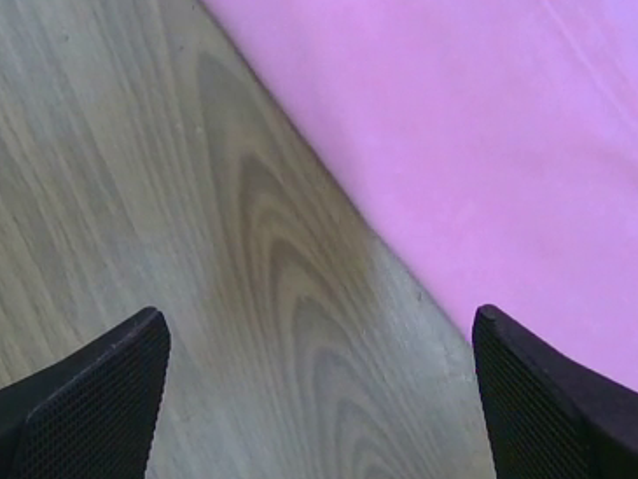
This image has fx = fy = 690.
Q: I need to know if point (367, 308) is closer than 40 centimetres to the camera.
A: Yes.
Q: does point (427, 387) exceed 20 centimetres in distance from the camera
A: Yes.
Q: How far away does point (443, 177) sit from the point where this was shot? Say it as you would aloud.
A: Twenty-three centimetres.
